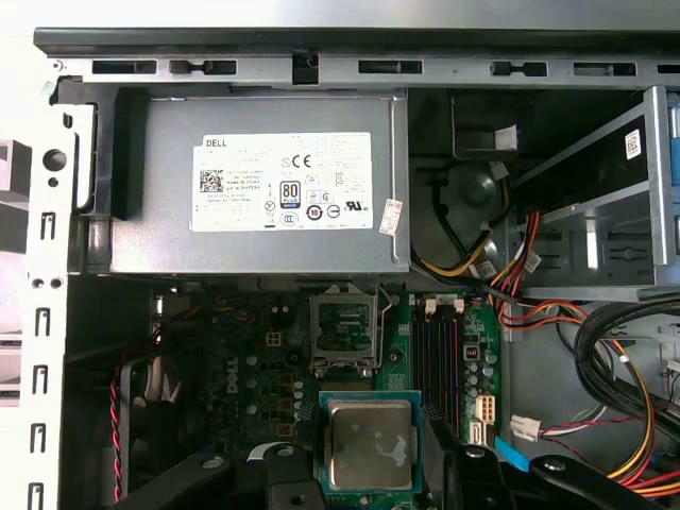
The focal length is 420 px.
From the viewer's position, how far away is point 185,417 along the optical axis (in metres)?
0.260

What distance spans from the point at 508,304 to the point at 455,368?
6.1cm

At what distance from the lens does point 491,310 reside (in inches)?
12.66

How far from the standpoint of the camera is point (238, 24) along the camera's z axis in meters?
0.173

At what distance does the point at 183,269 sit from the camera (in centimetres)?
18.0

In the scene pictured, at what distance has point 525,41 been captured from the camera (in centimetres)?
17.5

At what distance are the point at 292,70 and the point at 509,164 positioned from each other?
0.218 m

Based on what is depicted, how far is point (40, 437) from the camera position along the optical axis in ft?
0.522

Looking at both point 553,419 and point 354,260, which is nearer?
point 354,260

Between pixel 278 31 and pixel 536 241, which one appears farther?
pixel 536 241

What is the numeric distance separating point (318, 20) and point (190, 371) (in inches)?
7.99

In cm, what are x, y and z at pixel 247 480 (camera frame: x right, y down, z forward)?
(-2.4, 5.6, 10.6)

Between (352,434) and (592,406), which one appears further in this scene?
(592,406)

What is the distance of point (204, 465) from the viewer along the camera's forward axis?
103 mm

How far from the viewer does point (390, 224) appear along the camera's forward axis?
18.2 centimetres

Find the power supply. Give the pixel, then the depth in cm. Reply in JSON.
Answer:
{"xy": [256, 181], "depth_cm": 18.2}

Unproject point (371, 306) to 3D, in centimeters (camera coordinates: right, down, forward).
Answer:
(2.2, 3.3, 30.2)

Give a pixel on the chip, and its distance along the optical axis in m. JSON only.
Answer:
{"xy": [369, 444], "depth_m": 0.150}

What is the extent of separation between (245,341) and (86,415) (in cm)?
14.5
